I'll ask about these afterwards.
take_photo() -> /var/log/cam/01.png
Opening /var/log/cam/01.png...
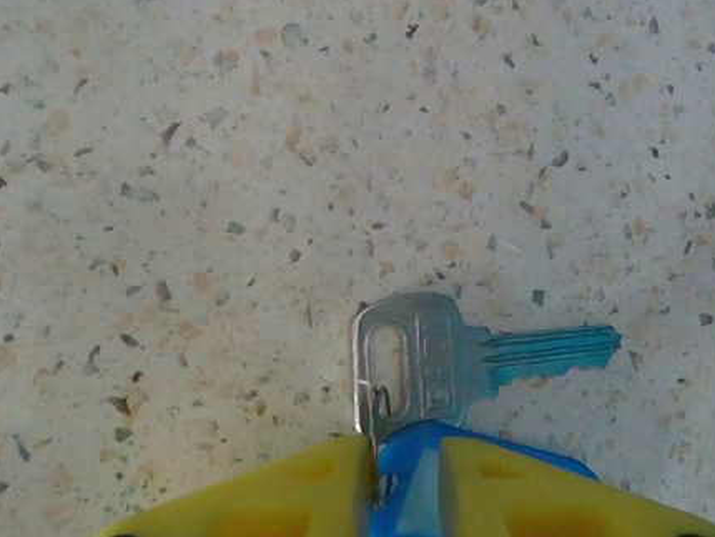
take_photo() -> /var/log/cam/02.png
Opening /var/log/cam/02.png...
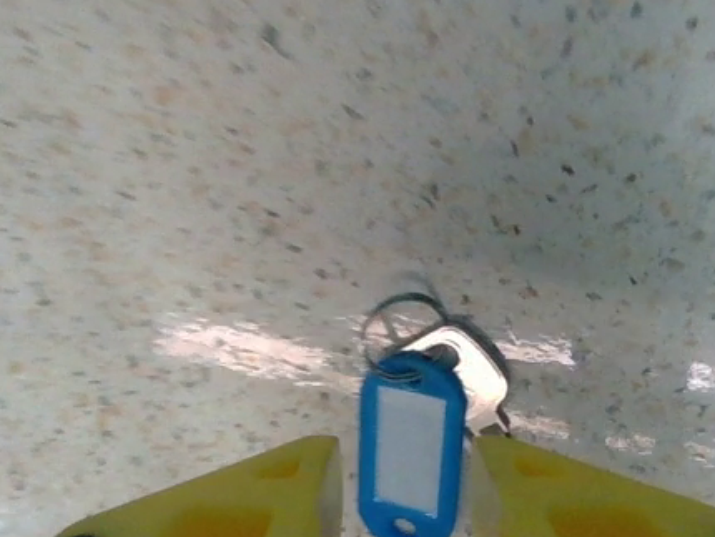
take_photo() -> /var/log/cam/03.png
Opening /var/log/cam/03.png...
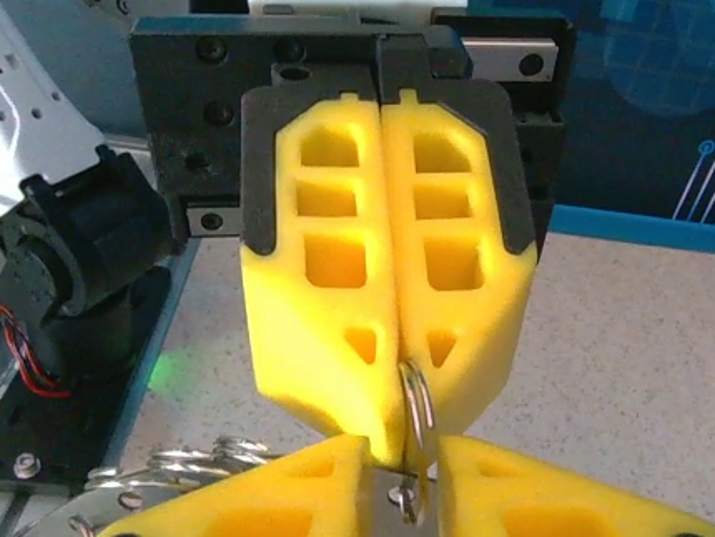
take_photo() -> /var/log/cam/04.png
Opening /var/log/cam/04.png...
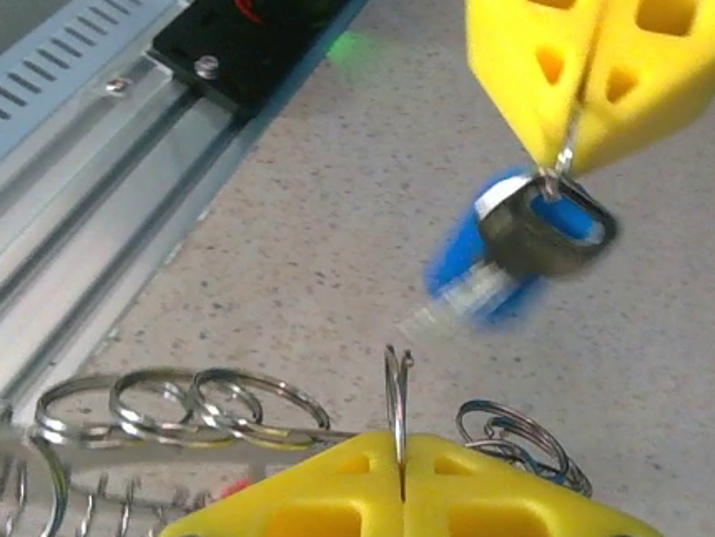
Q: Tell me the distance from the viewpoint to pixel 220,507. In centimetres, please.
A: About 7cm.
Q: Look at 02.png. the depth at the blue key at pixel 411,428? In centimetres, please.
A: About 14cm.
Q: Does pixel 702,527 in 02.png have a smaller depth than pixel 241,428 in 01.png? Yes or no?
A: Yes.
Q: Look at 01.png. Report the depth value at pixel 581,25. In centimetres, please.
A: About 12cm.
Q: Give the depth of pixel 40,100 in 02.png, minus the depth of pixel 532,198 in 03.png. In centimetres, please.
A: -3cm.
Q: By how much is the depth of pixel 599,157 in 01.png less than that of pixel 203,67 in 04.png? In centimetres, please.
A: 24cm.
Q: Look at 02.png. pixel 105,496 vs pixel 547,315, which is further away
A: Pixel 105,496.
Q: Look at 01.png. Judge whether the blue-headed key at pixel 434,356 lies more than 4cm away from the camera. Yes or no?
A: Yes.
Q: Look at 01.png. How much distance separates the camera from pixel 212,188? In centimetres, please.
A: About 10cm.
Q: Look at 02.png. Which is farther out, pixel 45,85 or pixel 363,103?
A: Pixel 45,85.
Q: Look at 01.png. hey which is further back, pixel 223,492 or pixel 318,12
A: Pixel 318,12.
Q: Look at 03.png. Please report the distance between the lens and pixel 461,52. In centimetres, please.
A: About 13cm.
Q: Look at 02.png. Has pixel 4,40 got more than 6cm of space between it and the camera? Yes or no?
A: Yes.
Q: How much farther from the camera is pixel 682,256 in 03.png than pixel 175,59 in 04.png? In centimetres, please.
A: 31cm.
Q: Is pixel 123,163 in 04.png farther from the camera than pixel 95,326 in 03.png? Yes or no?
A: No.
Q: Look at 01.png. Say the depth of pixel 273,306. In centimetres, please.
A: About 10cm.
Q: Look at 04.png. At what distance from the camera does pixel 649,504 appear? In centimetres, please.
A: About 37cm.
